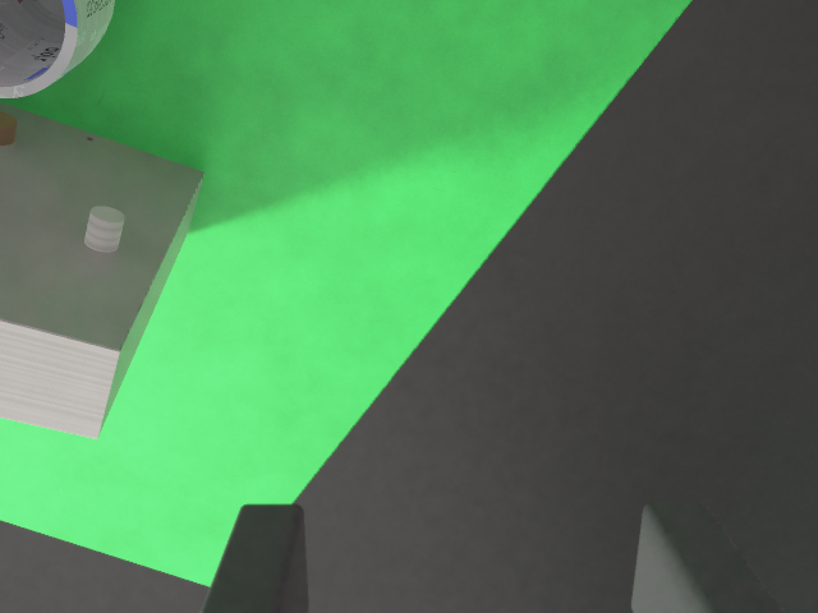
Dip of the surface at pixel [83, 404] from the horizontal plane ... 0 deg
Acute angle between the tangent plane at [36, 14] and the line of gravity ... 16 deg
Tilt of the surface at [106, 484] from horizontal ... 0 deg
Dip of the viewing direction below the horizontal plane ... 59 deg
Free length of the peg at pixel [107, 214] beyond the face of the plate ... 14 millimeters
